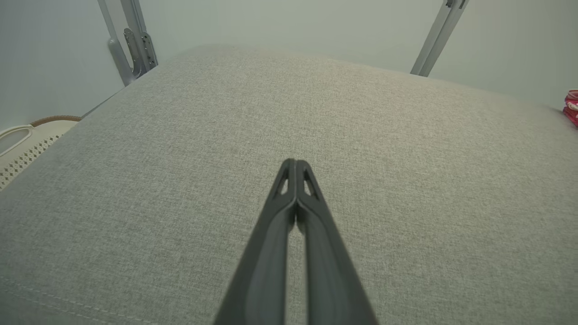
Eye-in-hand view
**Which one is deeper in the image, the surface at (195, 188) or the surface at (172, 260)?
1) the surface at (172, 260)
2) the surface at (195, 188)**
2

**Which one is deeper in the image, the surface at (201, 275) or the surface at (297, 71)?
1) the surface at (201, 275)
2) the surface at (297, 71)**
2

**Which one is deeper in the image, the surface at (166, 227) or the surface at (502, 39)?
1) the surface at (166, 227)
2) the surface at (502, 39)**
2

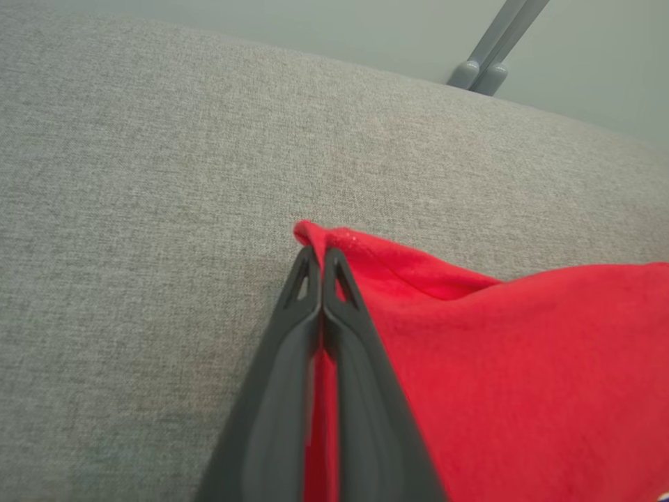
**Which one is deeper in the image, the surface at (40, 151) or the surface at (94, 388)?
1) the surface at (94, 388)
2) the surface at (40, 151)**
2

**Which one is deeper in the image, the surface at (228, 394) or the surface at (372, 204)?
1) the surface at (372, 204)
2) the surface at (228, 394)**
1

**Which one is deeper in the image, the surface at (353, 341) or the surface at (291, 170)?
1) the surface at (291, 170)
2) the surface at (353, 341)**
1

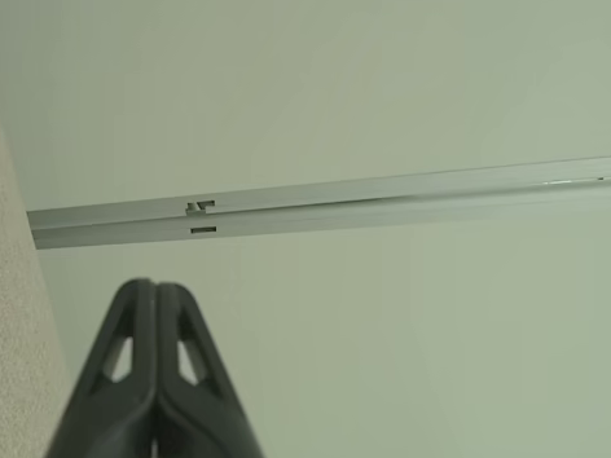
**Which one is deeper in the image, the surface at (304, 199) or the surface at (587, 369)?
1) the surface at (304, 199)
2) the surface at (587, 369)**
2

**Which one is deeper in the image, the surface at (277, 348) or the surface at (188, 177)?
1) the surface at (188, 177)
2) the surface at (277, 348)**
2

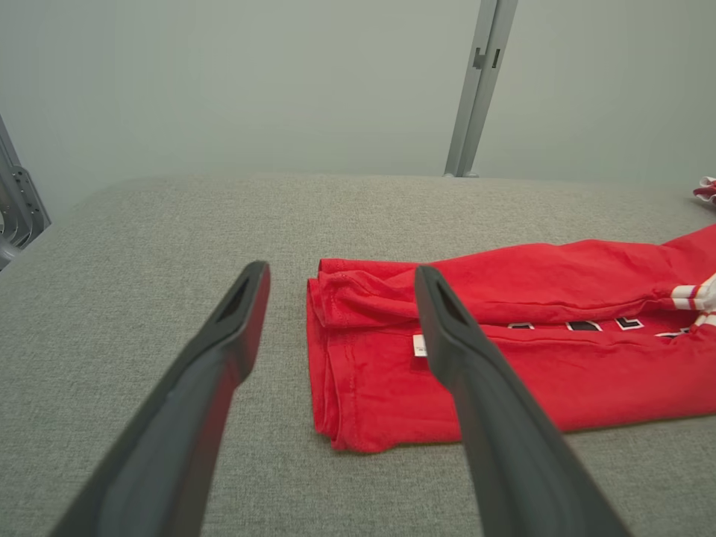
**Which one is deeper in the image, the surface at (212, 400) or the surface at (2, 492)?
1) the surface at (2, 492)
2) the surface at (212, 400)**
1

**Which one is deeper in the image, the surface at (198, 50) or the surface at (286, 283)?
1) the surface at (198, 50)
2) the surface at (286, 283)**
1

